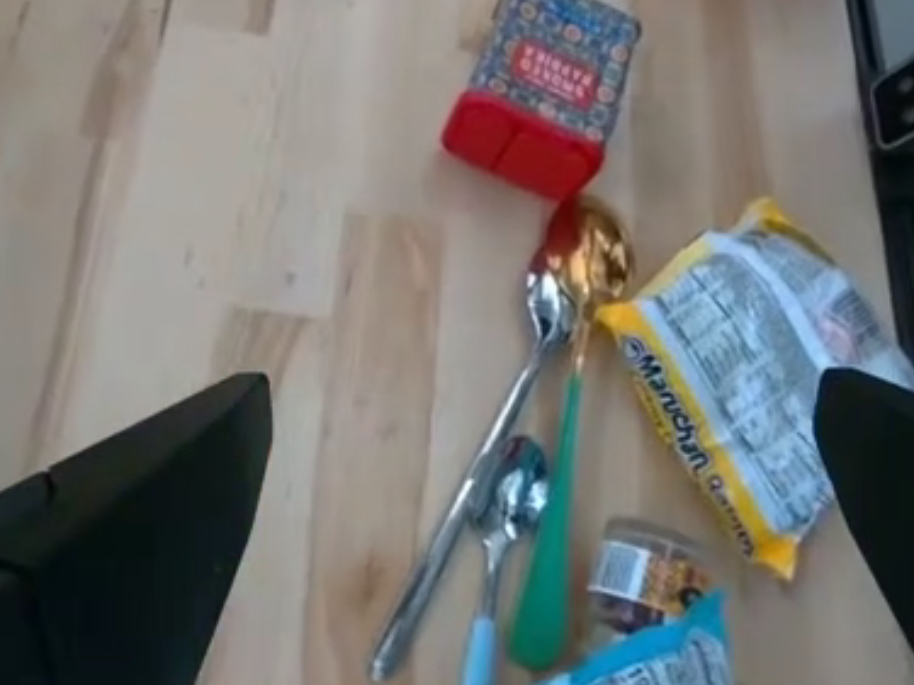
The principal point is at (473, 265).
Q1. Express the noodle packet's location in a fingertip-centered frame whose axes match the camera (x right, y up, z backward). Units: centimeters.
A1. (10.4, -3.1, -20.3)

